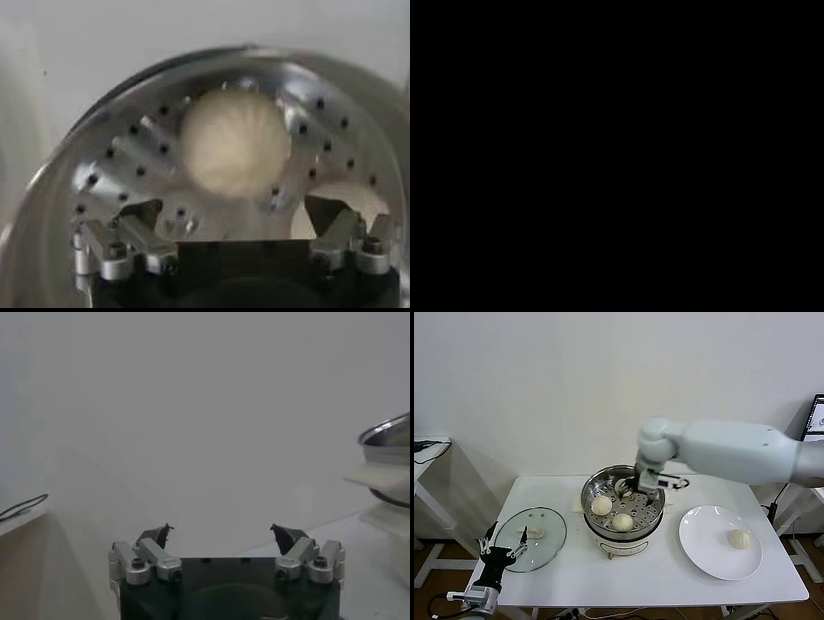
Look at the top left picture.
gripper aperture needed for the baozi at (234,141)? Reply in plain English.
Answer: Close to 7.2cm.
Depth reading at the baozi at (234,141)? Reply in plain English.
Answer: About 24.0cm.
